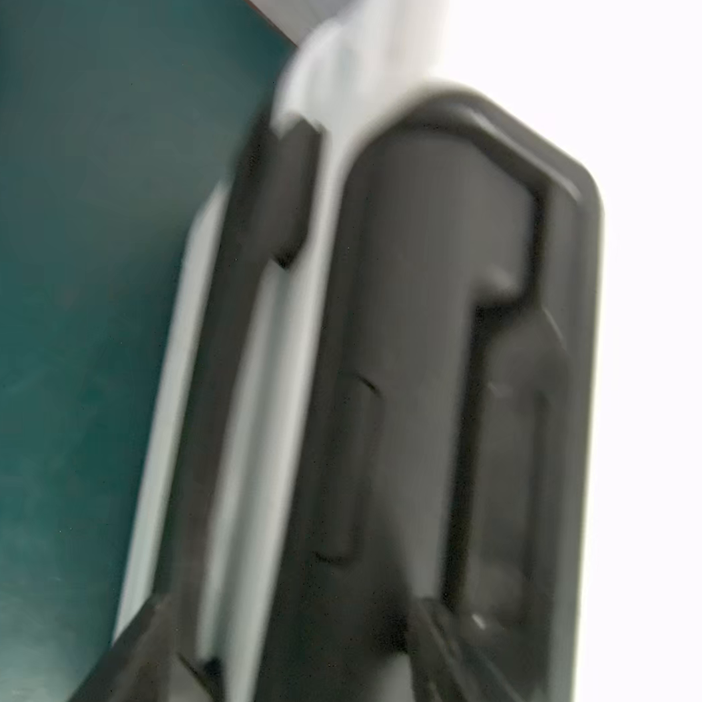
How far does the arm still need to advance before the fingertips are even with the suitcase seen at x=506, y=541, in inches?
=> Still 0.6 in.
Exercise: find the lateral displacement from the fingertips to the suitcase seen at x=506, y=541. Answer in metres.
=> Roughly 0.050 m right.
